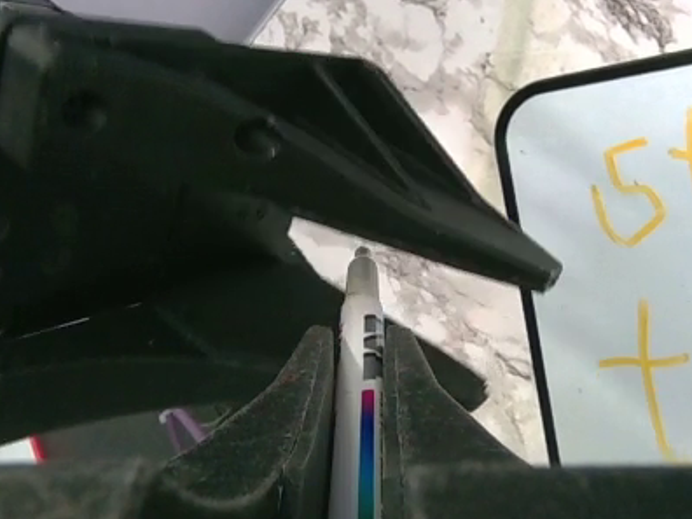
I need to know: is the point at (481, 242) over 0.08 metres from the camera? yes
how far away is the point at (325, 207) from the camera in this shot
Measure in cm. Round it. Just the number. 15
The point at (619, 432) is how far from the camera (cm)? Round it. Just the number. 31
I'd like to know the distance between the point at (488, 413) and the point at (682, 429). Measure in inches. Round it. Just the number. 7
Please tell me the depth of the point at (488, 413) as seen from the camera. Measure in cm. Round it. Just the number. 45
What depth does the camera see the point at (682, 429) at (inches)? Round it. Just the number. 11
